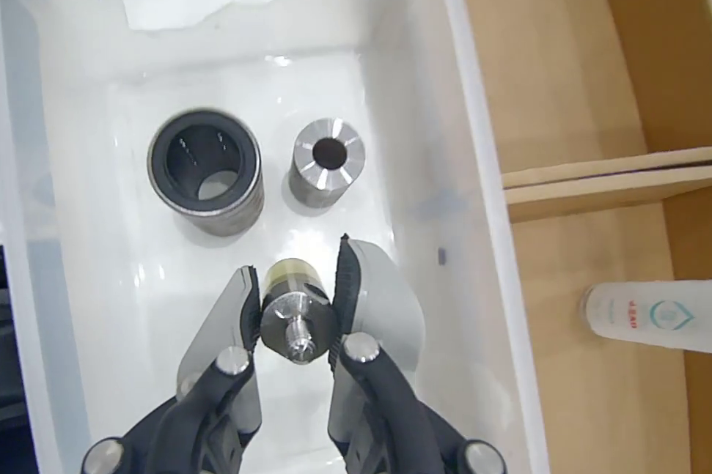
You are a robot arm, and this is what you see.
(1) Can the hand, opened 8 centimetres, get around the black-lined linear bearing seen at (203, 172)?
Solution: yes
(2) The black-lined linear bearing seen at (203, 172) — depth?
Solution: 21.2 centimetres
(3) If I'm looking through this camera, how far away is the slotted silver collet seen at (327, 164)?
Solution: 19.5 centimetres
